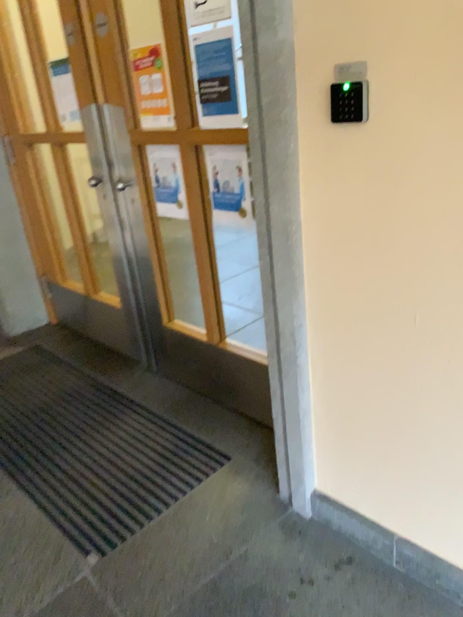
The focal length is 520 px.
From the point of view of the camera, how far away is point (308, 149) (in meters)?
1.28

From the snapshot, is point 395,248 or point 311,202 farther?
point 311,202

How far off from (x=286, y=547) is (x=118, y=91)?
184 cm

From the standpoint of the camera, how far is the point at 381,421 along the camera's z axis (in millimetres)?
1414

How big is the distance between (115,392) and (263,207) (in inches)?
61.0

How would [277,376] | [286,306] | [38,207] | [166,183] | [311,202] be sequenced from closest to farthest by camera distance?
1. [311,202]
2. [286,306]
3. [277,376]
4. [166,183]
5. [38,207]

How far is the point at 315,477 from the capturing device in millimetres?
1681

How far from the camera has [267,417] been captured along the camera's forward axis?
7.11ft

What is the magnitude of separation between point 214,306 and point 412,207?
1167 millimetres

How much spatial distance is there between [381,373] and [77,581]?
1.13m

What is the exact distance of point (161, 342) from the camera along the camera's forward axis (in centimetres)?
268

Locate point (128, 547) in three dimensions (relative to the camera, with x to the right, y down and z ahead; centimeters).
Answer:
(-34, 80, 169)

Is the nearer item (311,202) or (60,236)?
(311,202)

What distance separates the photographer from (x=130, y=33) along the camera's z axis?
6.67 ft

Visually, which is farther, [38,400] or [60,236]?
[60,236]

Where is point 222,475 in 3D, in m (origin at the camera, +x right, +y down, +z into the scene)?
(-0.03, 0.66, 1.97)

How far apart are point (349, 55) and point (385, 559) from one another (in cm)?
138

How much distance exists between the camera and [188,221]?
212 centimetres

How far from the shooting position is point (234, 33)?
166 cm

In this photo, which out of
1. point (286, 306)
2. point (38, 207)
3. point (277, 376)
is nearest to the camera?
point (286, 306)

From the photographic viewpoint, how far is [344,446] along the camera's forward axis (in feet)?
5.08

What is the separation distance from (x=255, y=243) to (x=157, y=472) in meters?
1.05

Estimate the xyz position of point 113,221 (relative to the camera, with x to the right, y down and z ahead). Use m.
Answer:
(-0.55, -0.38, 2.44)
